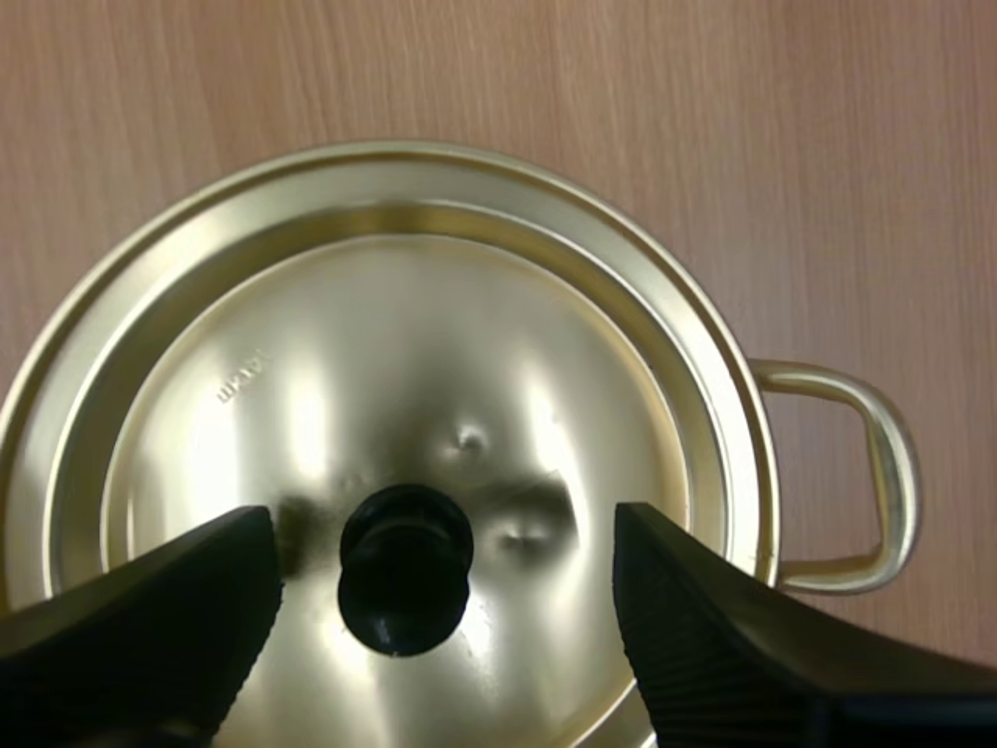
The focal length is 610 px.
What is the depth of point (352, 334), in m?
0.139
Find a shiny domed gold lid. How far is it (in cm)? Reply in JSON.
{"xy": [391, 376], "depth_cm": 13.9}
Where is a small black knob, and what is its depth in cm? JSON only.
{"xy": [407, 566], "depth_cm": 11.3}
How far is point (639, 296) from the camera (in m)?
0.143
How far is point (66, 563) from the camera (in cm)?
12.8
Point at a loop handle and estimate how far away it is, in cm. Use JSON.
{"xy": [879, 469], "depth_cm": 12.8}
